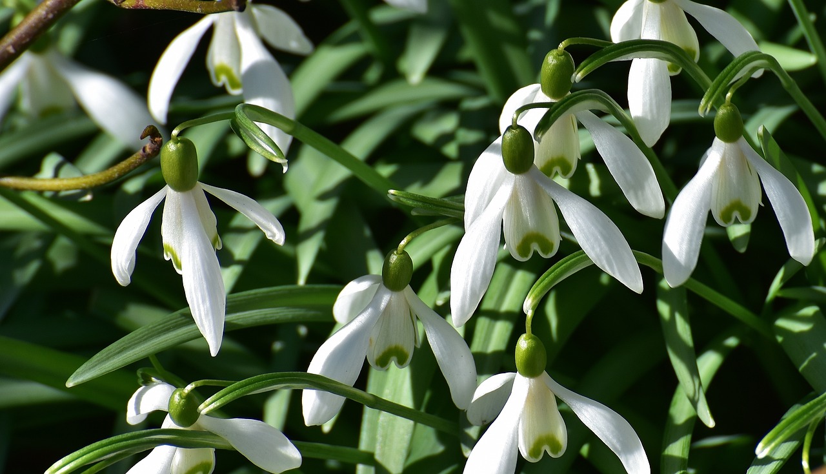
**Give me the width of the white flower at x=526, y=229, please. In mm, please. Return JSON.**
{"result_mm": 26}

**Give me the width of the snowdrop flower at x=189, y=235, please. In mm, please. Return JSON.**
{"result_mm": 24}

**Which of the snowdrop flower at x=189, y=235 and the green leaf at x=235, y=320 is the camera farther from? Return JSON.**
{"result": "green leaf"}

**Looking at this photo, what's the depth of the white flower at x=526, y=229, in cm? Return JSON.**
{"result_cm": 17.0}

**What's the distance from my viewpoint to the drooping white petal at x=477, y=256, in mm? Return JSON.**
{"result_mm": 164}

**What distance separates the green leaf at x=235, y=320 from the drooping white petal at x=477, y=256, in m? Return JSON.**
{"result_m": 0.056}

